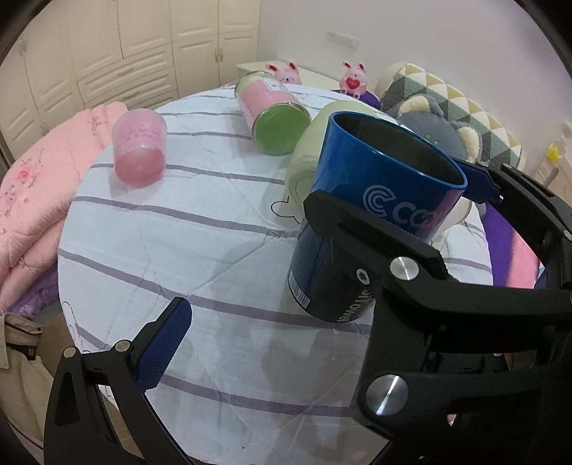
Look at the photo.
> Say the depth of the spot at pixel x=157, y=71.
It's 113.3cm away.
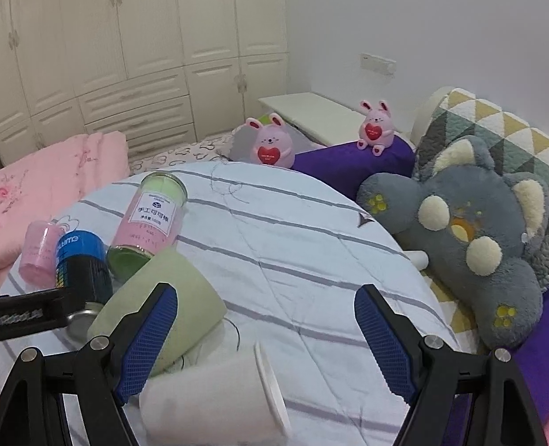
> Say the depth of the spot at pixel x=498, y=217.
It's 47.5cm away.
